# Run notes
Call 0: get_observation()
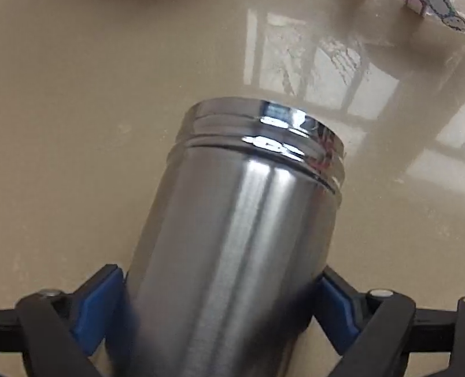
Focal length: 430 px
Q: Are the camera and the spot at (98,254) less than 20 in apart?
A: yes
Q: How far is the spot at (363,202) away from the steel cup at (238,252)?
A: 4.0 in
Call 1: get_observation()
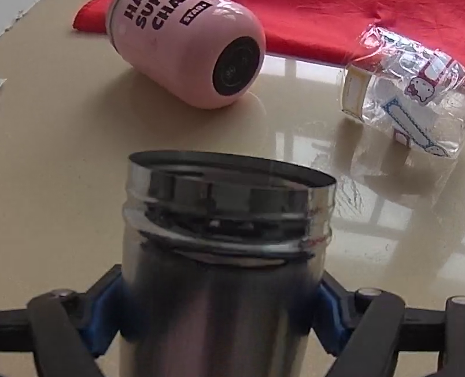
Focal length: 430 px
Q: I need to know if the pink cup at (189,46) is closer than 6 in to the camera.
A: no
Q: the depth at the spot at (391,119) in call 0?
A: 8.1 in
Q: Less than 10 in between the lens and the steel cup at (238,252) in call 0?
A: yes
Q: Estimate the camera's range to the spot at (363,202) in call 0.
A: 7.4 in
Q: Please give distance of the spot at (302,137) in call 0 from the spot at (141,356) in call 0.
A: 2.8 in
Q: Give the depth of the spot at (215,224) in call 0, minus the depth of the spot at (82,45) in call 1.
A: -11.5 in
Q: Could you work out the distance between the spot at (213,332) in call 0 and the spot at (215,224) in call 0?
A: 1.1 in
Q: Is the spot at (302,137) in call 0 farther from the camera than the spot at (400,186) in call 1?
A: no
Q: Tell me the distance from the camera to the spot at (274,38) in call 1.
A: 14.6 in
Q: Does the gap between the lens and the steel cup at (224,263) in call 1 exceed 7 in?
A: no
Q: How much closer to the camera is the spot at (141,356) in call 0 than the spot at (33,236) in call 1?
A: 6.6 in
